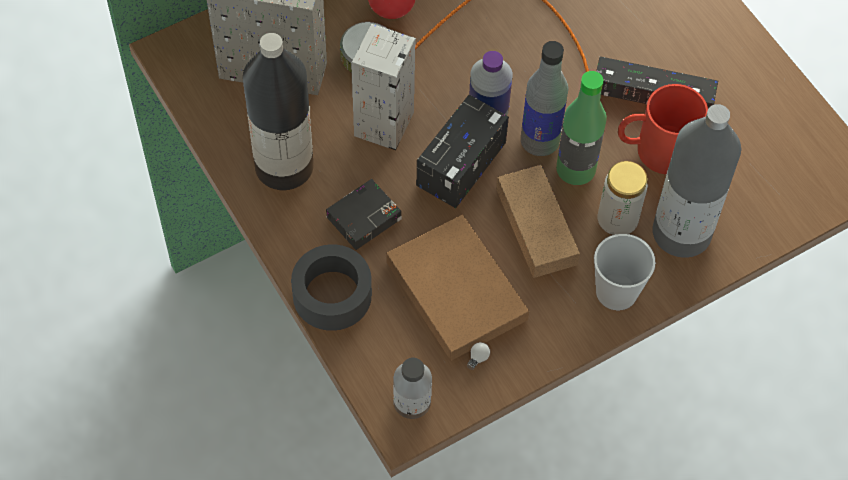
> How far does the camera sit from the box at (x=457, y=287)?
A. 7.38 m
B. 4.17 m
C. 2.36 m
C.
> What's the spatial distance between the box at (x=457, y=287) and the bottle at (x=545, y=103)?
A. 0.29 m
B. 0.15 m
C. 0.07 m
A.
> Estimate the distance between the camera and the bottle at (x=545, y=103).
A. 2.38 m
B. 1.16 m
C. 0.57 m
A.
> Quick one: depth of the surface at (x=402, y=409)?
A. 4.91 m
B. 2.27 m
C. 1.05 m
B.
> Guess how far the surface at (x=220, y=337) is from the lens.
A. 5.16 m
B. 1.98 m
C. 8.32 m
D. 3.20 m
D.
